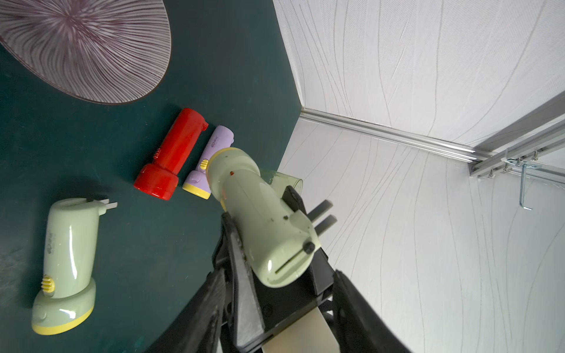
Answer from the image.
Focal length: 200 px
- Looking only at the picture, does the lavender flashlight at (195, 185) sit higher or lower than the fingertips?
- higher
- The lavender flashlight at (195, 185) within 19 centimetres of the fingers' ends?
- no
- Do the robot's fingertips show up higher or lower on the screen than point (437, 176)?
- lower
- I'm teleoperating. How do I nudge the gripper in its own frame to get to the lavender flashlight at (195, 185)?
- left: 13.2 centimetres; down: 7.3 centimetres; forward: 20.6 centimetres
